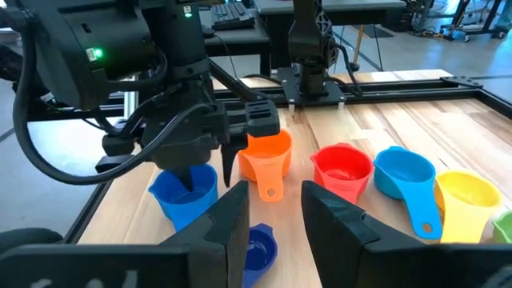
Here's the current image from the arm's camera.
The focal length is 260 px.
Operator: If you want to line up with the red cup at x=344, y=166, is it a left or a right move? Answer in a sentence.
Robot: Measured against the claw, the red cup at x=344, y=166 lies right.
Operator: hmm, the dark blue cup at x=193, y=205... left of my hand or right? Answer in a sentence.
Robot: To grasp the dark blue cup at x=193, y=205, the jaws have to slide left.
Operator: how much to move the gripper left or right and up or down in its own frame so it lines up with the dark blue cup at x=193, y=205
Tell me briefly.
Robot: Shift 8.1 cm to the left and 10.8 cm down.
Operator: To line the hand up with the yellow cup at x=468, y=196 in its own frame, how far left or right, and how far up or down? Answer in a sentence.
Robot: It's 26.1 cm to the right and 12.2 cm down in the gripper's frame.
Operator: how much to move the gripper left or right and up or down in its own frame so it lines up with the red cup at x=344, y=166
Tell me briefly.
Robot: You'd move 11.7 cm to the right and 10.7 cm down.
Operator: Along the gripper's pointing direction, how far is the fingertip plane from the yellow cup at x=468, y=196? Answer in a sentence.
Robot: Moving straight along its axis, the tool tip reaches the level of the yellow cup at x=468, y=196 after 19.1 cm.
